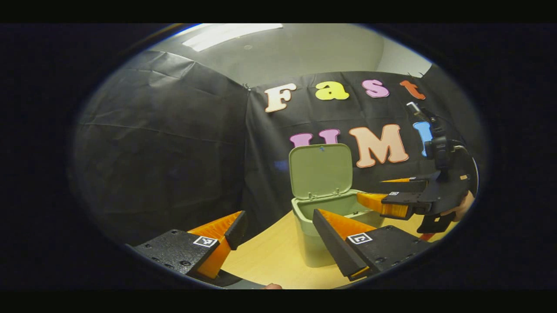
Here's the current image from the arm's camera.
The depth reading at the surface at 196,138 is 64.4 cm.
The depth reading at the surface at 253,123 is 106.9 cm.
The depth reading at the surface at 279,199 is 88.7 cm.
